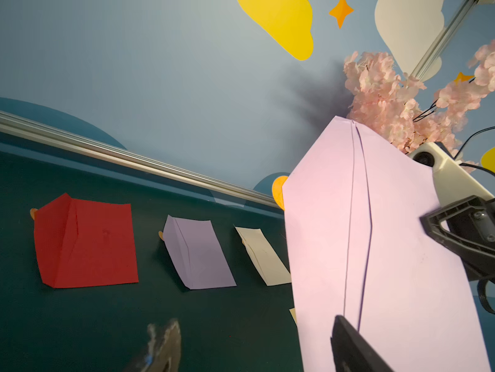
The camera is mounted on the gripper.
Measured at the fingertips, my distance to the small purple envelope is 40.1 cm.
